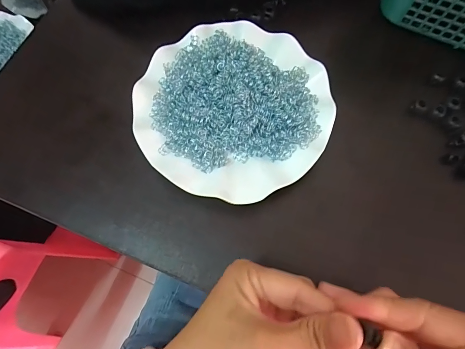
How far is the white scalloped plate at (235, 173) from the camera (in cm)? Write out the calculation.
Endpoints: (132, 111), (335, 111)
True size ~ 19.9 cm
Size in pixels = 335 - 132 = 203 px
Focal length ~ 310 px
Depth = focal length * true size / size in pixels = 310 * 19.9 / 203 = 30.4 cm
